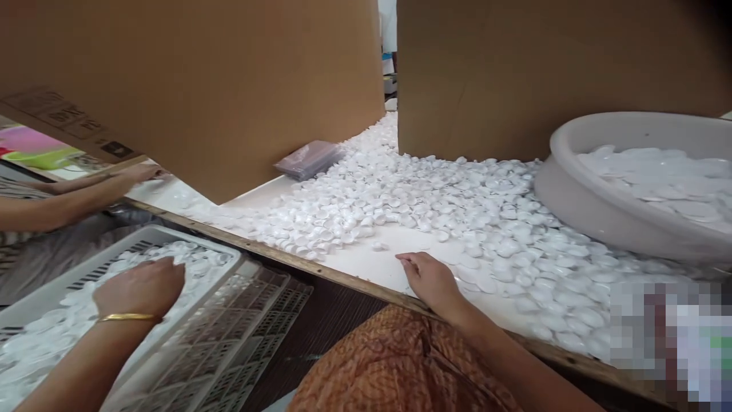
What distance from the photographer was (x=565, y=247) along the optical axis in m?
0.34

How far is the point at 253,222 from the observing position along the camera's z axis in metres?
0.48

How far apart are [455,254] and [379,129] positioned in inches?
31.29

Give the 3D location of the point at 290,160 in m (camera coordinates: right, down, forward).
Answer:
(-0.236, -0.181, 0.573)

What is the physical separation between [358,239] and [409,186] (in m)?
0.23

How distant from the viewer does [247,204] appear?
0.54 m

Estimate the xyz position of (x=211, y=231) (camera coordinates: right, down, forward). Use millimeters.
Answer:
(-388, 94, 458)

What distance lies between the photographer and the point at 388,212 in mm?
449

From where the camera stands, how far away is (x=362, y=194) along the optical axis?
18.53 inches

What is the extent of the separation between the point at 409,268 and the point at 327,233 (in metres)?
0.20

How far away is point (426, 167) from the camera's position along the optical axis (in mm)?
561

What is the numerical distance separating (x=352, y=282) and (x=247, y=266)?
1.260ft

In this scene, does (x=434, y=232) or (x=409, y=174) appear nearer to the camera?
(x=434, y=232)

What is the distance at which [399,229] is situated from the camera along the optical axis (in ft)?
1.41

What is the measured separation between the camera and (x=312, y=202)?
1.664 ft

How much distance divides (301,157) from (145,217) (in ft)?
2.67

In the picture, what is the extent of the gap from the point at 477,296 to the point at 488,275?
5.2 centimetres

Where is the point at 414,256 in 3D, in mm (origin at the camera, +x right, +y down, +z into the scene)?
(86, 120, 314)

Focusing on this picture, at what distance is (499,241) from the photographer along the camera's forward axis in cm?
36.7
